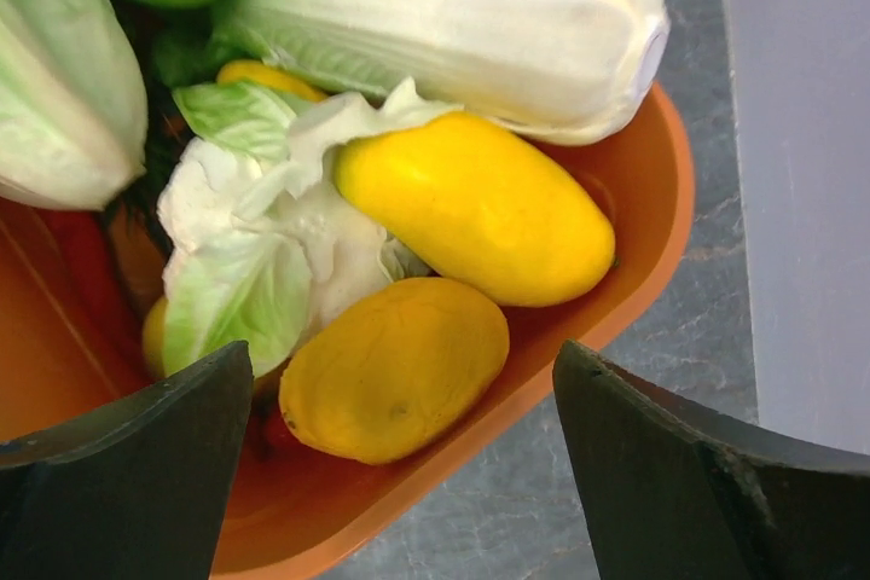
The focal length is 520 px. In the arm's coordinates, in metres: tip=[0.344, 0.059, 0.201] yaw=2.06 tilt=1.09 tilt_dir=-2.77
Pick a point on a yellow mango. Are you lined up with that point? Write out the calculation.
Yellow mango: at (469, 193)
Going straight down, the gripper lands at: (387, 355)
Gap right in the image ≈ 0.032 m
Gap up in the image ≈ 0.061 m
Image right, in the arm's axes = (cos(yaw), sin(yaw)) = (cos(2.06), sin(2.06)) = (-0.470, 0.883)
Image up, in the arm's axes = (-sin(yaw), cos(yaw)) = (-0.883, -0.470)
Move = gap right × image right + gap up × image up = 0.032 × (-0.470, 0.883) + 0.061 × (-0.883, -0.470) = (-0.069, 0.000) m
Target = tip + move = (0.344, 0.059) + (-0.069, 0.000) = (0.275, 0.059) m
Distance to move = √((-0.069)² + 0.000²) = 0.069 m
Lined up (within 0.02 m)? 0.069 ≥ 0.02, so no
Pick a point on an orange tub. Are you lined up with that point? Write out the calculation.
Orange tub: at (10, 365)
Going straight down, the gripper lands at: (387, 355)
Gap right in the image ≈ -0.125 m
Gap up in the image ≈ -0.003 m
Image right, in the arm's axes = (cos(yaw), sin(yaw)) = (cos(2.06), sin(2.06)) = (-0.470, 0.883)
Image up, in the arm's axes = (-sin(yaw), cos(yaw)) = (-0.883, -0.470)
Move = gap right × image right + gap up × image up = -0.125 × (-0.470, 0.883) + (-0.003) × (-0.883, -0.470) = (0.061, -0.109) m
Target = tip + move = (0.344, 0.059) + (0.061, -0.109) = (0.405, -0.050) m
Distance to move = √(0.061² + (-0.109)²) = 0.125 m
Lined up (within 0.02 m)? 0.125 ≥ 0.02, so no
